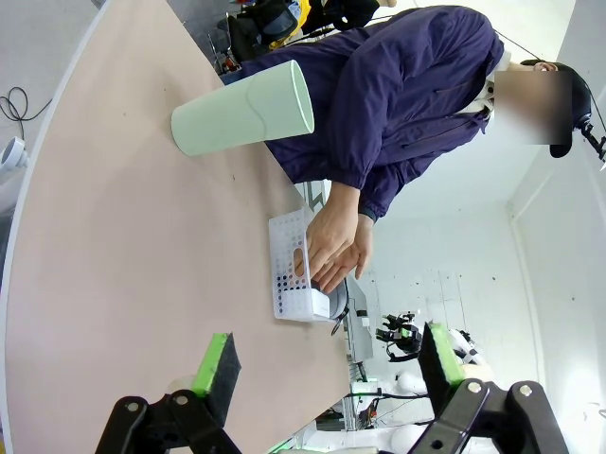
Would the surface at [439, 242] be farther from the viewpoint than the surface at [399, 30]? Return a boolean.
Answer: True
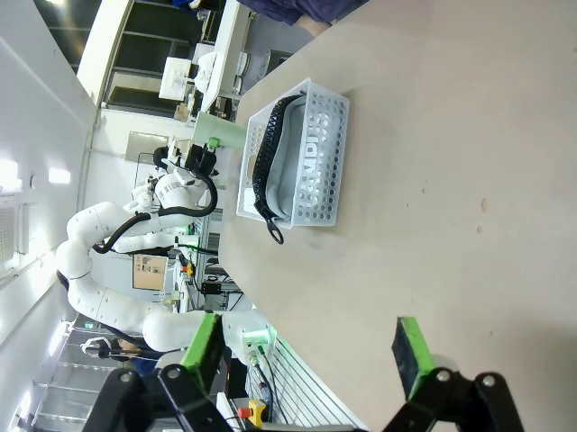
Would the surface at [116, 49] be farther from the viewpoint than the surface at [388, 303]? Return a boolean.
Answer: True
